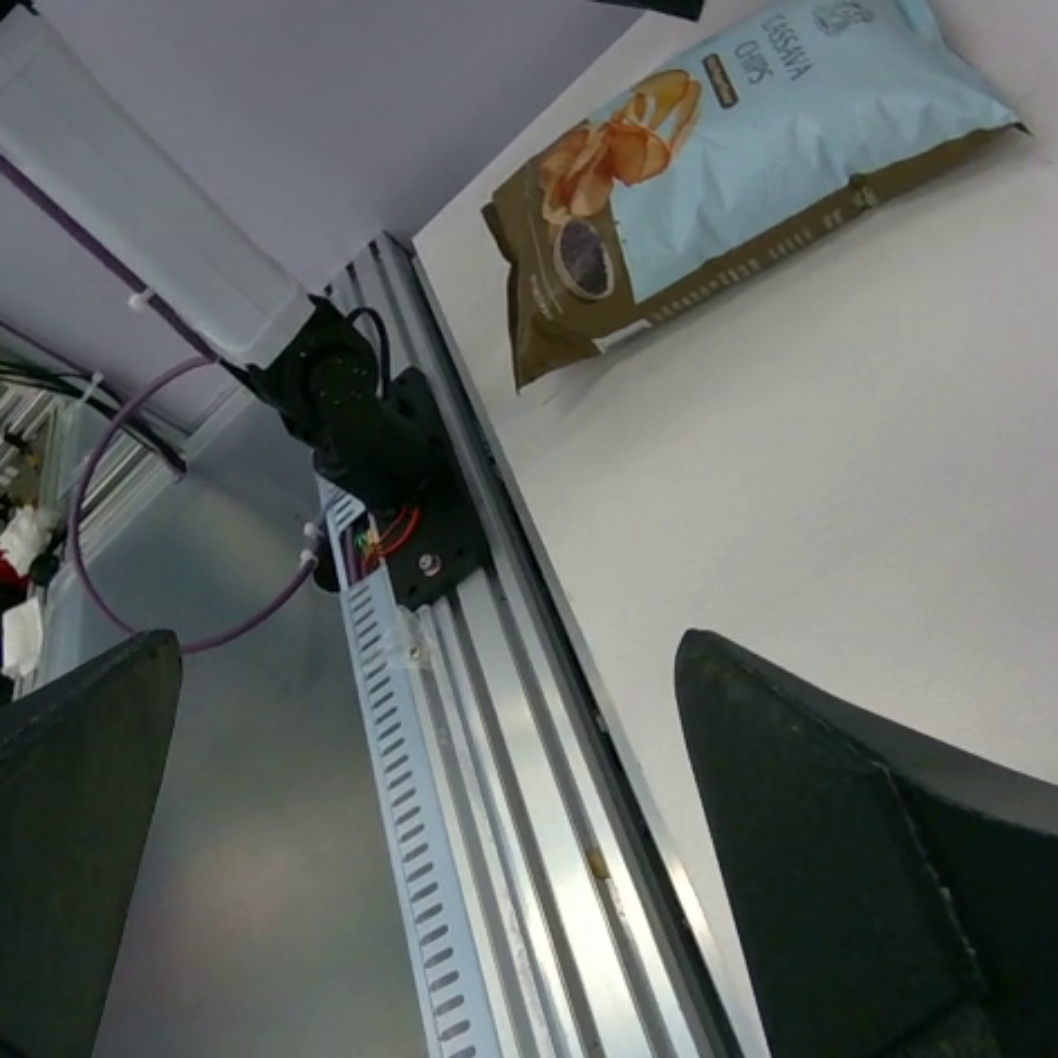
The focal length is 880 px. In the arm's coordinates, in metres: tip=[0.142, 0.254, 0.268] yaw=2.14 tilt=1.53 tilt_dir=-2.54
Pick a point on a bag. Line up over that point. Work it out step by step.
Bag: pixel (832, 104)
Where the gripper would land: (898, 915)
Error right in the picture ≈ 0.096 m (as if seen from straight overhead; perspective puts the point's pixel left of the landing spot)
Error up in the picture ≈ 0.328 m
Picture right, in the arm's axes = (cos(yaw), sin(yaw)) = (cos(2.14), sin(2.14)) = (-0.539, 0.842)
Picture up, in the arm's axes = (-sin(yaw), cos(yaw)) = (-0.842, -0.539)
Move = error right * picture right + error up * picture up = 0.096 * (-0.539, 0.842) + 0.328 * (-0.842, -0.539) = (-0.328, -0.096) m
Target = tip + move = (0.142, 0.254) + (-0.328, -0.096) = (-0.186, 0.158) m
Distance to move = sqrt((-0.328)^2 + (-0.096)^2) = 0.342 m
Lined up to begin with (within 0.02 m)? 0.342 >= 0.02, so no
